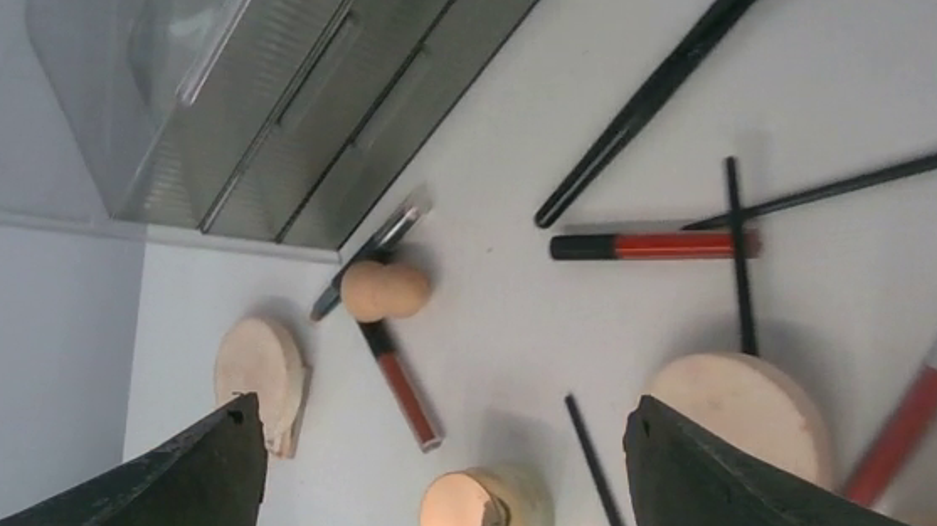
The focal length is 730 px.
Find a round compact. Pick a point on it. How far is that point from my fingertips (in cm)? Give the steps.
Where the fingertips would meet: at (445, 408), depth ~ 14.9 cm
Round compact: at (722, 389), depth ~ 30.2 cm
Forward = object depth - fingertip depth = 30.2 - 14.9 = 15.3 cm
Right of the fingertips ~ 11.4 cm
Down from the fingertips ~ 0.9 cm
Total distance = sqrt(forward**2 + right**2 + down**2) = sqrt(15.3**2 + 11.4**2 + 0.9**2) = 19.1 cm
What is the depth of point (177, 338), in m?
0.632
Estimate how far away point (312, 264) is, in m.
0.516
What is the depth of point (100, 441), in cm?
74.3
